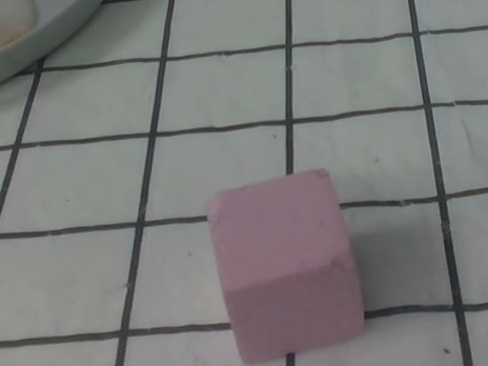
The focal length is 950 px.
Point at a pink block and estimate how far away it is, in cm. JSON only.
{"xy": [278, 230], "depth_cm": 25.1}
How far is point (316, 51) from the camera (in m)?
0.353
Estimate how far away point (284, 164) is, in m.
0.315
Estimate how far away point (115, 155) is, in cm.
32.7
